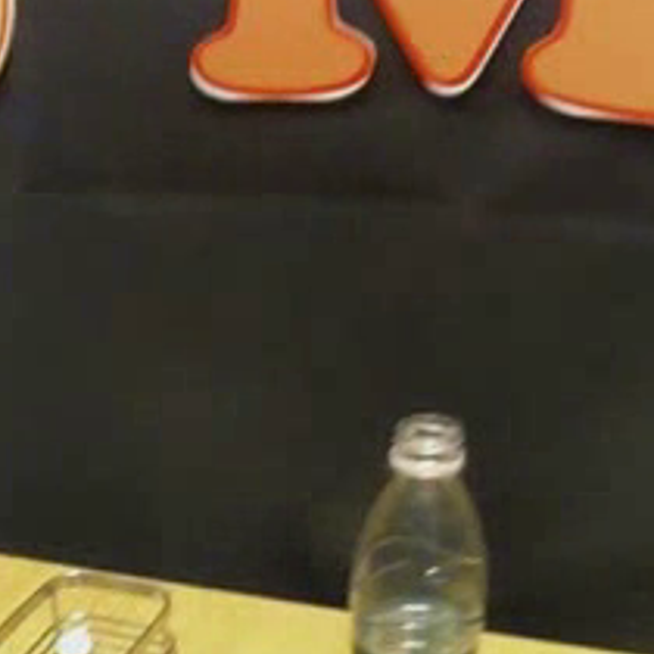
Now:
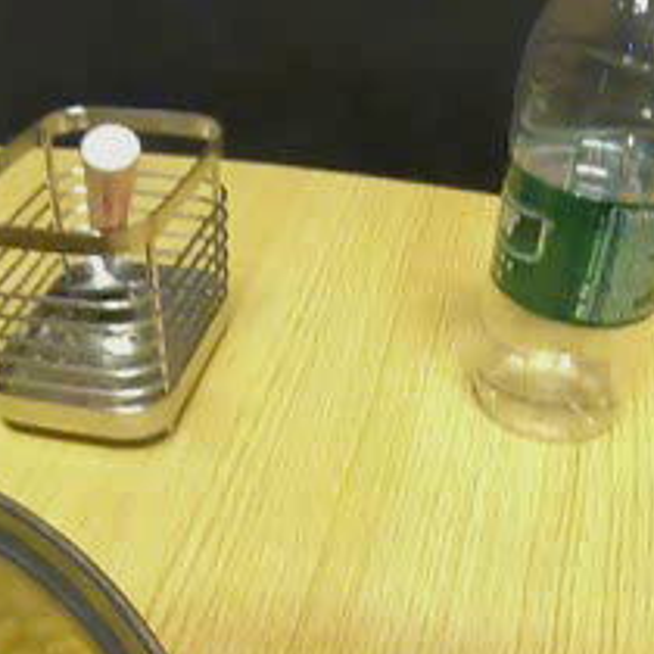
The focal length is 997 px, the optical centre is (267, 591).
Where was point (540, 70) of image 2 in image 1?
[369, 561]
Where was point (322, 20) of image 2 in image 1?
[268, 485]
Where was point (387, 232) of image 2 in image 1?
[306, 653]
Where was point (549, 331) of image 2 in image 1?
out of view
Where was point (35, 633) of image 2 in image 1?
out of view
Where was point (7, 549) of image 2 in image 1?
out of view
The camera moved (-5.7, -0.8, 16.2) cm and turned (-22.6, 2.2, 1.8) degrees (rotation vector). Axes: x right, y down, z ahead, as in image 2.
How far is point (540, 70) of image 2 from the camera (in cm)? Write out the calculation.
Match in image 1: (369, 561)
Lens distortion: too large to triangulate
Depth by eye ≈ 25.1 cm
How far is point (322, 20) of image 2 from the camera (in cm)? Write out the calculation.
Match in image 1: (268, 485)
Lens distortion: too large to triangulate
Depth by eye ≈ 41.5 cm
